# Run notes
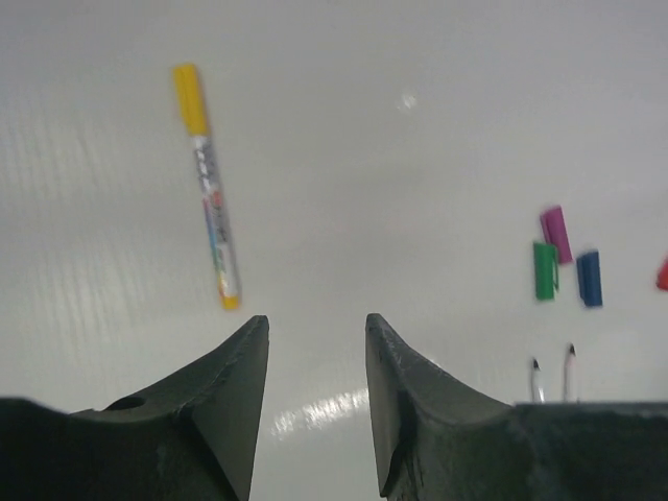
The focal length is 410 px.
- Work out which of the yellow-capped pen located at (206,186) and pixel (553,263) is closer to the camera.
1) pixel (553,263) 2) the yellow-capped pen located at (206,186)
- 2
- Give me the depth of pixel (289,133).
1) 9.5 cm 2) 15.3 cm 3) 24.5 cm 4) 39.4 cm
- 3
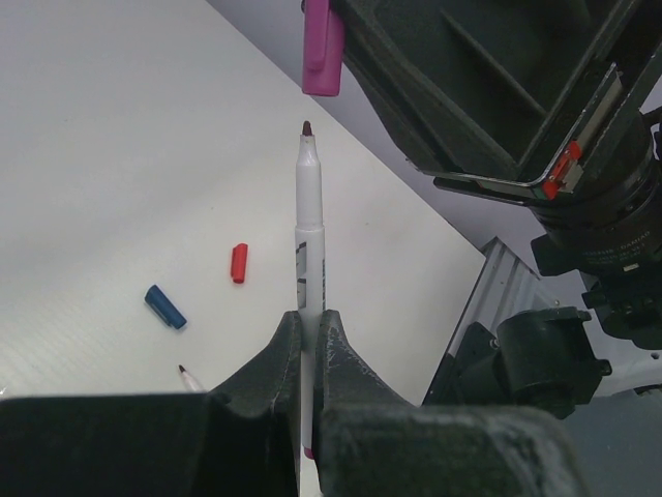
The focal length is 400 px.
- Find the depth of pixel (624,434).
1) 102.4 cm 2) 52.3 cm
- 2
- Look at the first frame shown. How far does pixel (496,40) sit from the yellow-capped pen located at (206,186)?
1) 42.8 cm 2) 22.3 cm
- 2
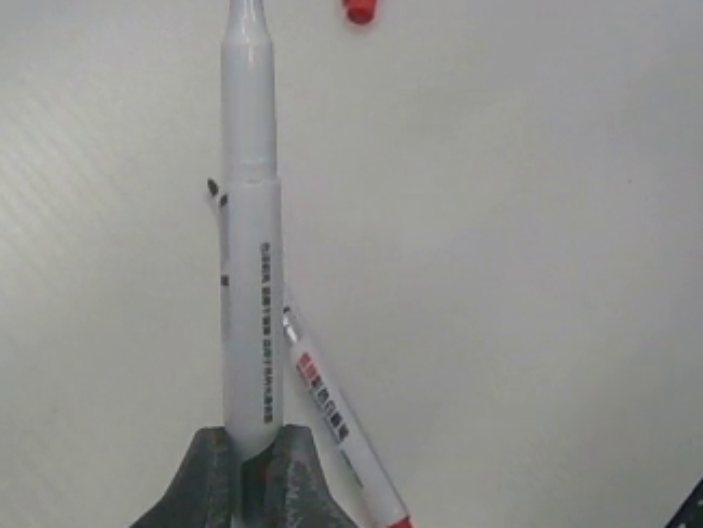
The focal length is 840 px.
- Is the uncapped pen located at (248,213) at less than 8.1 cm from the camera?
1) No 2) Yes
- 1
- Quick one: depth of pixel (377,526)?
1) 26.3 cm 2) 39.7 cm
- 1
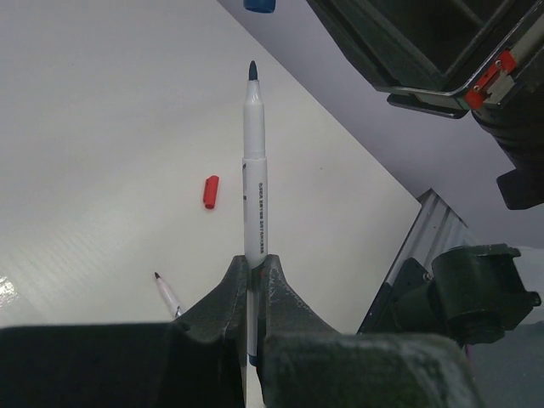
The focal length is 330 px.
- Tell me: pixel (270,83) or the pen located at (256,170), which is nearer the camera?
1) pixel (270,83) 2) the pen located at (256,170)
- 2
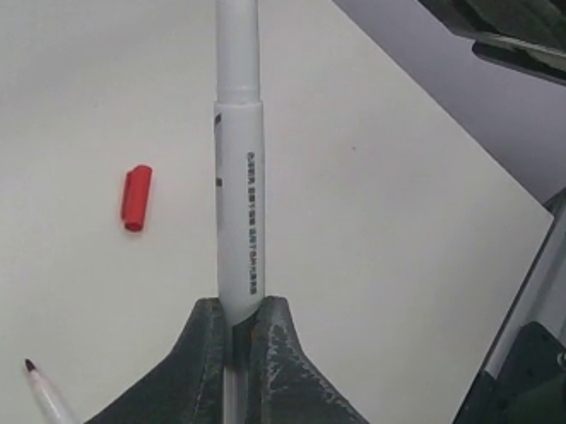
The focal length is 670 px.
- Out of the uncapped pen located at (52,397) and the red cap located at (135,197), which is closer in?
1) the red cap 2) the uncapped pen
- 2
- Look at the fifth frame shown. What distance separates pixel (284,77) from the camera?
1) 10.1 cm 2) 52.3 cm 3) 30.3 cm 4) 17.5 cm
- 2
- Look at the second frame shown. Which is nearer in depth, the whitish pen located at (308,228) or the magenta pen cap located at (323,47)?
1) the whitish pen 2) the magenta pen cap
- 2
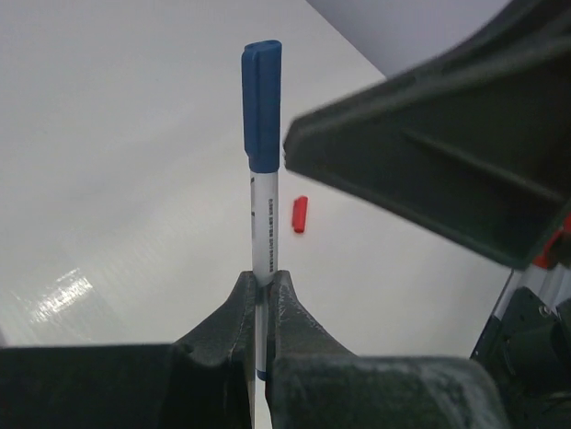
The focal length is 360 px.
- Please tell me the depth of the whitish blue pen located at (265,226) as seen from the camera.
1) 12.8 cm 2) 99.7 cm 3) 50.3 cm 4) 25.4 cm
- 1
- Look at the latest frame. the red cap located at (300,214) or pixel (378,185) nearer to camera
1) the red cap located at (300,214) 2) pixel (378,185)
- 2
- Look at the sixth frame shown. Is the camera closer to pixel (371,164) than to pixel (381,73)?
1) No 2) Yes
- 2
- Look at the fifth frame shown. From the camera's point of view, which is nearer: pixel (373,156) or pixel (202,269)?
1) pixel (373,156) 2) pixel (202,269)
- 2
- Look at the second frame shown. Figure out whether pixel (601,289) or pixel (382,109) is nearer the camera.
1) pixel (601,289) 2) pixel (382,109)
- 2
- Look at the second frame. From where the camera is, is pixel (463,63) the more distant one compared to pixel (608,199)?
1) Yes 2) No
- 2
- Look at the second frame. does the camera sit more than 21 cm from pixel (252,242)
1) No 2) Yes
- 2
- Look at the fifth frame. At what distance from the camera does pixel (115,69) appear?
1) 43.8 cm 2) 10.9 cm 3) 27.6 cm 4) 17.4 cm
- 1
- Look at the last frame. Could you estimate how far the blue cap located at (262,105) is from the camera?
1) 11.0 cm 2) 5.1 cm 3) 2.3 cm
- 1
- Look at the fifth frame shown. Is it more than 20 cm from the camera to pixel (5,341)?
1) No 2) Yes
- 2
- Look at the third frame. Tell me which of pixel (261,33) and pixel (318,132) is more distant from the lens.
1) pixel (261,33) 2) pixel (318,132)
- 2
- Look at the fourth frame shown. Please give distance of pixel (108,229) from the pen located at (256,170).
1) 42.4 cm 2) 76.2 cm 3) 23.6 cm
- 3
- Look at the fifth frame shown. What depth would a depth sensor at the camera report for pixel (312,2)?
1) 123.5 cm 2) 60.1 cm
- 2
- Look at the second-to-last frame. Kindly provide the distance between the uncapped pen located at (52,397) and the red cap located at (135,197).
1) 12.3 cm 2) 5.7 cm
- 1
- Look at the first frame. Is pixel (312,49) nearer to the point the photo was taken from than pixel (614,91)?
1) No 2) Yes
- 2
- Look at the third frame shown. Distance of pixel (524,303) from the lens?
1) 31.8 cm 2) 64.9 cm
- 1
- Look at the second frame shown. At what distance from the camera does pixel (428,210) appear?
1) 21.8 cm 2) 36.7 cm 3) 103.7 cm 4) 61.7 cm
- 4
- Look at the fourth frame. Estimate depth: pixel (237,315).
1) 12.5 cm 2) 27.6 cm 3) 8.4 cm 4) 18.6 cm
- 3
